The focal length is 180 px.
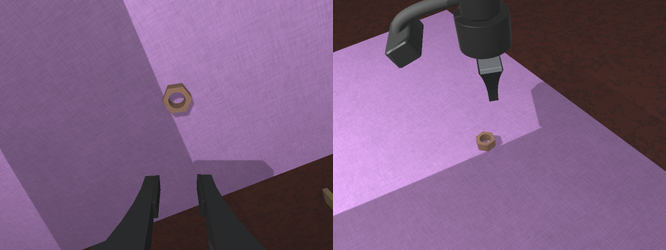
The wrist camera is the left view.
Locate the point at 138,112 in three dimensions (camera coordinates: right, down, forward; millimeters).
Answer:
(-30, -14, 198)

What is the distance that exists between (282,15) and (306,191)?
192.6cm

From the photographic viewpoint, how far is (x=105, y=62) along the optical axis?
0.174 metres

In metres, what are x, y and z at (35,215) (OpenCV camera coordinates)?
(-0.191, 0.131, 0.283)

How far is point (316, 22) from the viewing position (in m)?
0.151

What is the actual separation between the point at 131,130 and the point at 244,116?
0.421ft

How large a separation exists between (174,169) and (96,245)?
1549mm

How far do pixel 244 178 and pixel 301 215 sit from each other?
2053 mm

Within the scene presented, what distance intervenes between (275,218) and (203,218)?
2.314ft

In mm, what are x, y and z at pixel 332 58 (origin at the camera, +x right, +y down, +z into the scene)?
(160, -64, 165)

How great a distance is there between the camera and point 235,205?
65.44 inches

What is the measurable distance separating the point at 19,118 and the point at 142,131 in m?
0.134

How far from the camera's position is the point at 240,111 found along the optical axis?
0.636ft

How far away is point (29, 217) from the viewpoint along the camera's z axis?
0.939 feet

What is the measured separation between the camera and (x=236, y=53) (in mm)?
166

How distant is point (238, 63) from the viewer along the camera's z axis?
0.558ft

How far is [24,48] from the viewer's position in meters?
0.170

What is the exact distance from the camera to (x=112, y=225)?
0.293 meters
